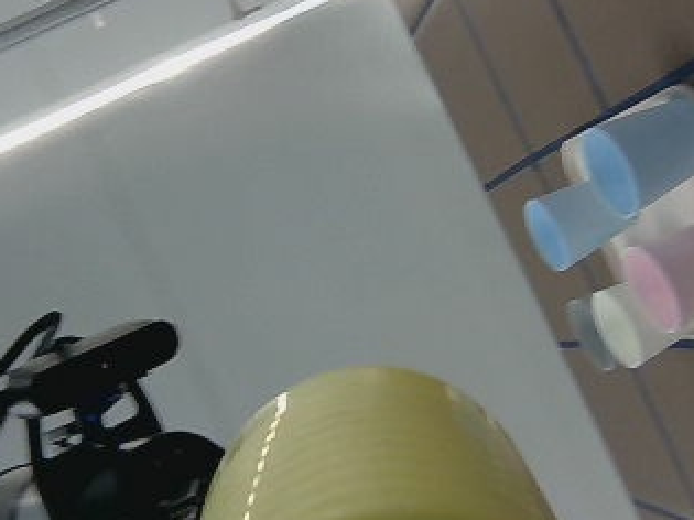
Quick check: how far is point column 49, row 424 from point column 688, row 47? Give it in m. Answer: around 0.554 meters
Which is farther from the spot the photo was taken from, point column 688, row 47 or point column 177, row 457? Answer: point column 688, row 47
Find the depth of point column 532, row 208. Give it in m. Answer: around 1.002 meters
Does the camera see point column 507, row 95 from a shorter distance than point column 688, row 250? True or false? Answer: false
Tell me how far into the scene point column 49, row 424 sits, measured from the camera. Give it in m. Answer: around 0.494 meters
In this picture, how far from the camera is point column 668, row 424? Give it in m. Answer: around 1.192 meters
